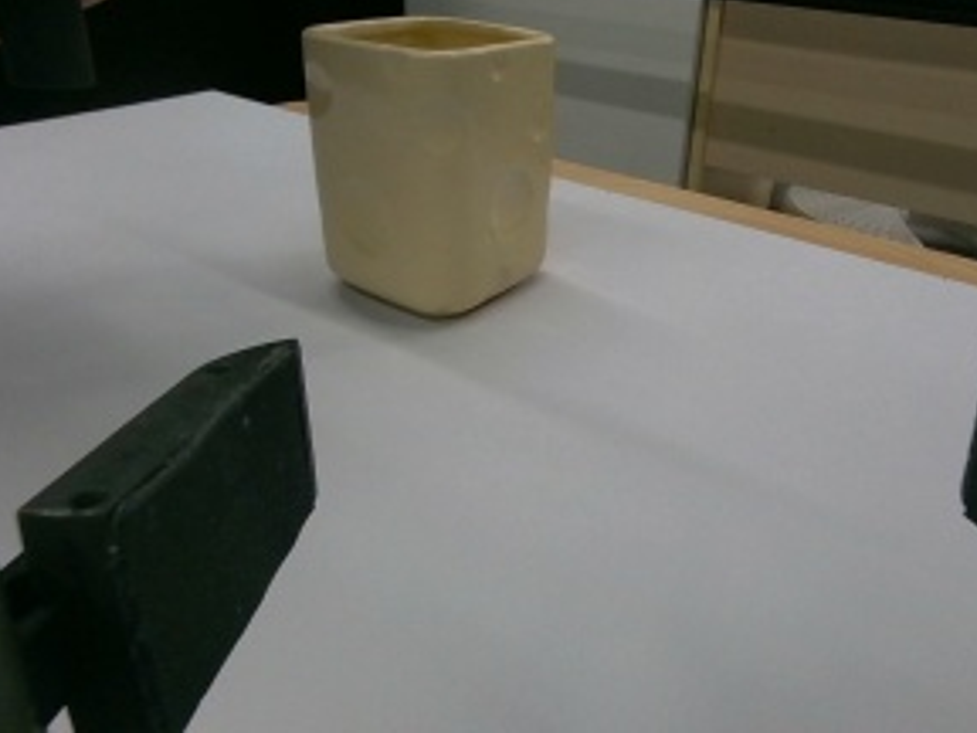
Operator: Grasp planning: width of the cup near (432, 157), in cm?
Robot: Somewhere near 9.8 cm.
